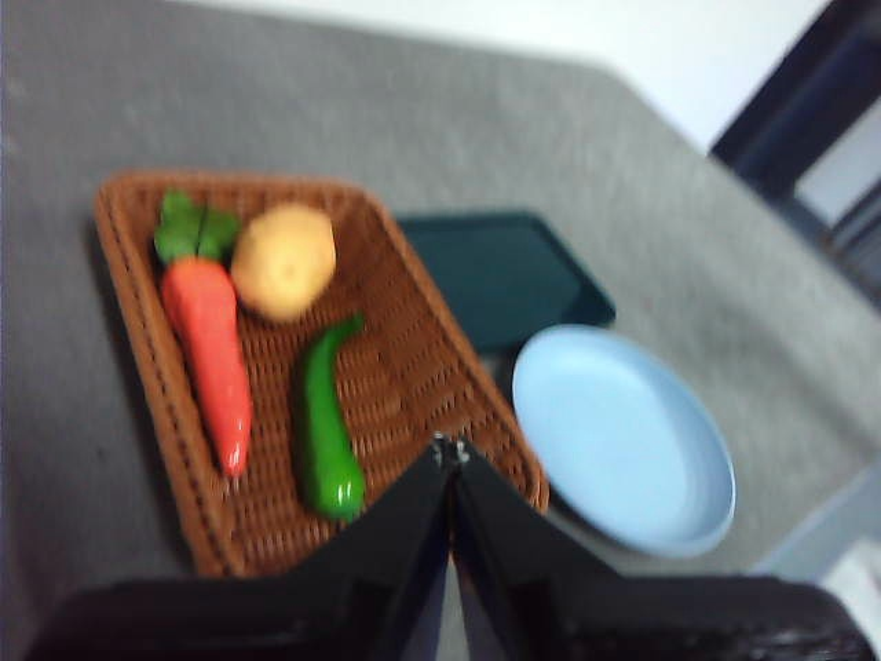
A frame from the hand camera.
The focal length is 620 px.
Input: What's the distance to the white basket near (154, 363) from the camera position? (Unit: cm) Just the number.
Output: white basket not visible
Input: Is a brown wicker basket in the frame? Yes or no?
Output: yes
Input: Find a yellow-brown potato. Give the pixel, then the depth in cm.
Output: (285, 260), 38.1cm
